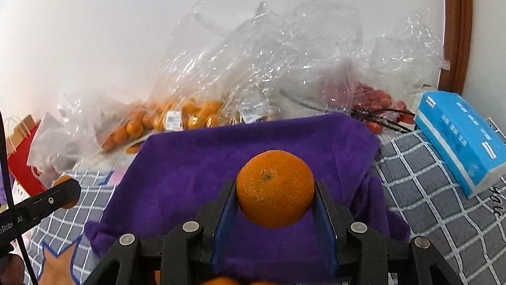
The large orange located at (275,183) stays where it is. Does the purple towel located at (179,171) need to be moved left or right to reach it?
Right.
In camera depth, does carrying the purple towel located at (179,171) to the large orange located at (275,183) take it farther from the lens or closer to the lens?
Closer.
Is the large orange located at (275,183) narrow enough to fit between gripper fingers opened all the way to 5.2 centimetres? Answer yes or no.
Yes.
